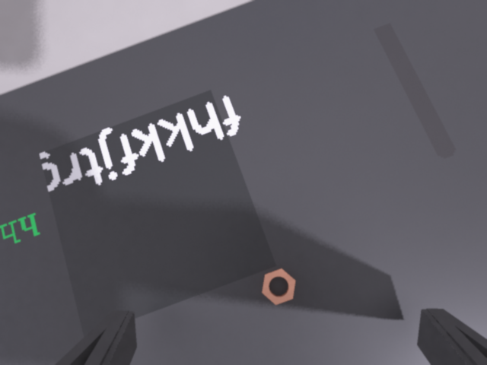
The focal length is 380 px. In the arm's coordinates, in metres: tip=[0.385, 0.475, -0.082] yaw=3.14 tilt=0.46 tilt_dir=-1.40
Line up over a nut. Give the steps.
Nut: at (273, 296)
Going straight down, the gripper lands at: (277, 320)
Gap right in the picture ≈ -0.001 m
Gap up in the picture ≈ 0.008 m
Picture right, in the arm's axes = (cos(yaw), sin(yaw)) = (cos(3.14), sin(3.14)) = (-1.000, 0.002)
Picture up, in the arm's axes = (-sin(yaw), cos(yaw)) = (-0.002, -1.000)
Move = gap right × picture right + gap up × picture up = -0.001 × (-1.000, 0.002) + 0.008 × (-0.002, -1.000) = (0.001, -0.008) m
New position = tip + move = (0.385, 0.475) + (0.001, -0.008) = (0.386, 0.467) m
Length of the move = √(0.001² + (-0.008)²) = 0.008 m
Lined up to begin with (within 0.02 m)? 0.008 < 0.02, so yes
